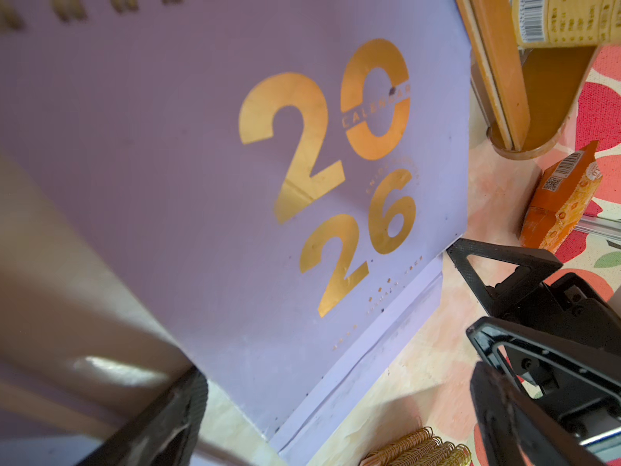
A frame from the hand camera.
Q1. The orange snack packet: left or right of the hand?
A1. Right

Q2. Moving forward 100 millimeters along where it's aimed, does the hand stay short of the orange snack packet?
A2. Yes

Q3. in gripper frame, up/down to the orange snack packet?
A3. 3 millimeters up

